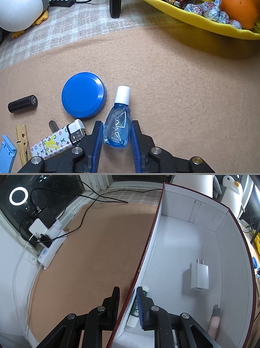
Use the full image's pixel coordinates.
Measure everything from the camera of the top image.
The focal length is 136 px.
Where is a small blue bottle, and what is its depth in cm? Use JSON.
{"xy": [118, 126], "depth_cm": 11.8}
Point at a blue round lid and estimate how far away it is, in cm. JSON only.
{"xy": [83, 95], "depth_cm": 13.8}
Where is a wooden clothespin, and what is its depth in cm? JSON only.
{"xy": [22, 144], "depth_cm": 13.7}
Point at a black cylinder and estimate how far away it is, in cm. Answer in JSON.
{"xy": [22, 104], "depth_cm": 15.0}
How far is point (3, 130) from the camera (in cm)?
16.1
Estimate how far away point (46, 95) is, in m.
0.16
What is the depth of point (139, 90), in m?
0.14
